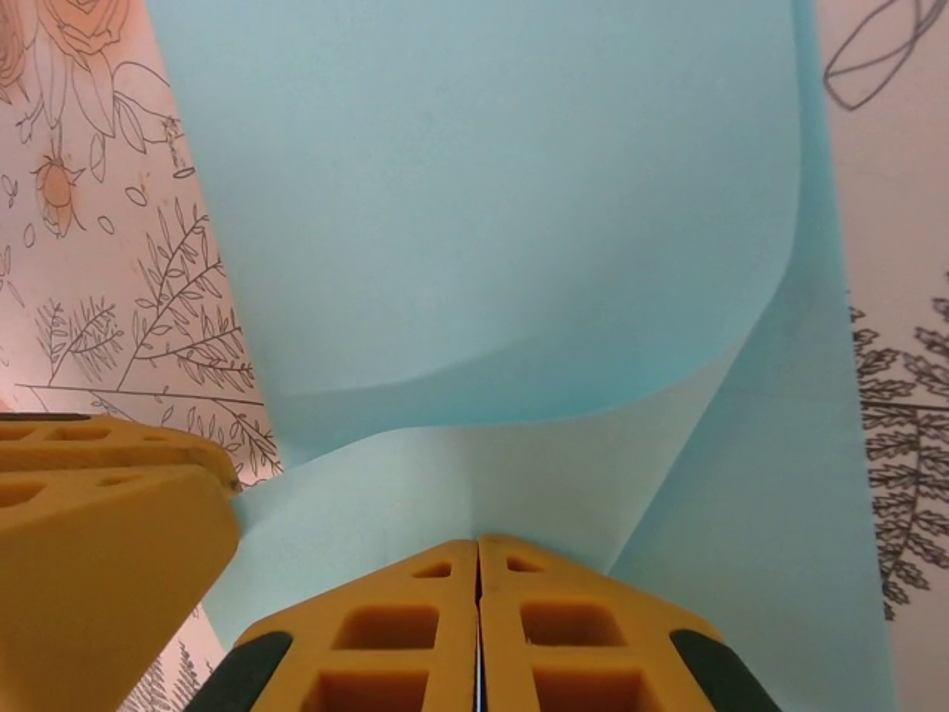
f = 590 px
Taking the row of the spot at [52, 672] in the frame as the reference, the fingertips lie above it.
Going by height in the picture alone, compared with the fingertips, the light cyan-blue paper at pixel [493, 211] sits higher.
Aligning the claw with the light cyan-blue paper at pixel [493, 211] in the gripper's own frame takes 0.00 m right and 0.05 m up.
